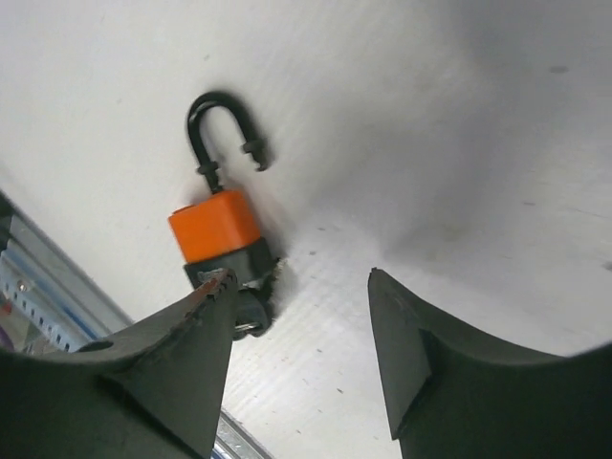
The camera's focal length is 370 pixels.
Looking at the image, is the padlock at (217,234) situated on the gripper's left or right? left
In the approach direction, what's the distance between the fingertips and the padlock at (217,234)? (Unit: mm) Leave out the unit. 24
